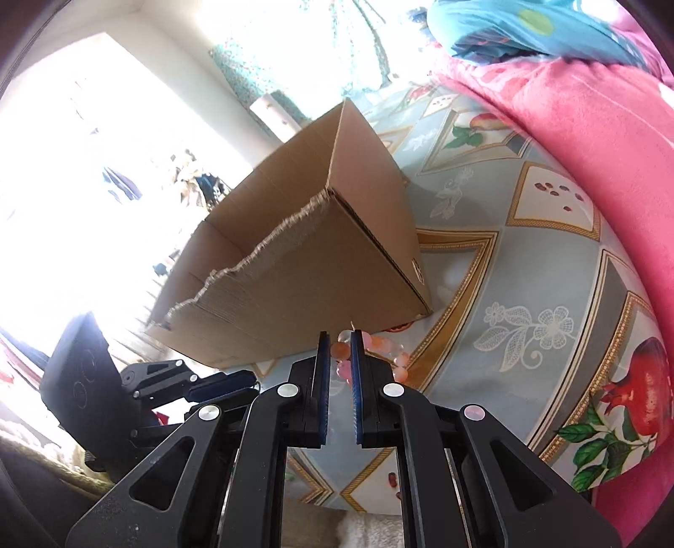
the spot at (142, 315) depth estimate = 1.68 m
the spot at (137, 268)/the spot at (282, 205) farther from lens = the spot at (137, 268)
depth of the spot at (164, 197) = 1.64 m
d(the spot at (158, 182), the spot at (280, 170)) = 2.04 m
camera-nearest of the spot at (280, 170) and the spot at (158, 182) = the spot at (280, 170)
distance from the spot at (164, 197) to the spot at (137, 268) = 0.66 m
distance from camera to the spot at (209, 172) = 1.68 m
